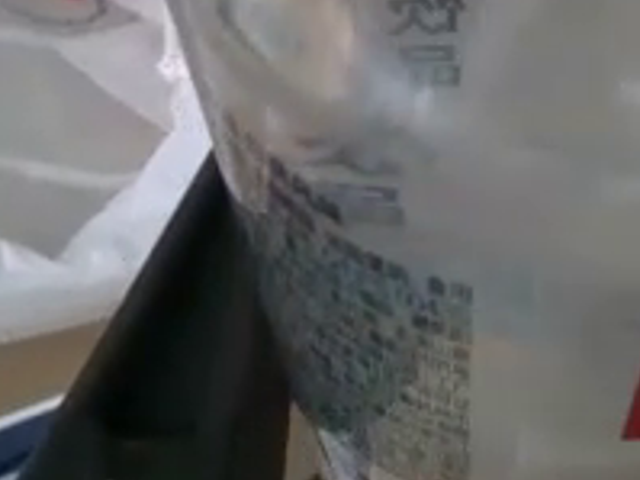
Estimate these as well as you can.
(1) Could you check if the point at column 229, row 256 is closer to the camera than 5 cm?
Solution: nope
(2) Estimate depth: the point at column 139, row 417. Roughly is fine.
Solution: approx. 9 cm
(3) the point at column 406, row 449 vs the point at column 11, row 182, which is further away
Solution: the point at column 11, row 182
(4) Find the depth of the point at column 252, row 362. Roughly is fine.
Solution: approx. 10 cm
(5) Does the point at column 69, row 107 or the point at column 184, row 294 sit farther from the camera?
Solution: the point at column 69, row 107
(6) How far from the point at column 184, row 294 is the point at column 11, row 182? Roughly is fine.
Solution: approx. 33 cm
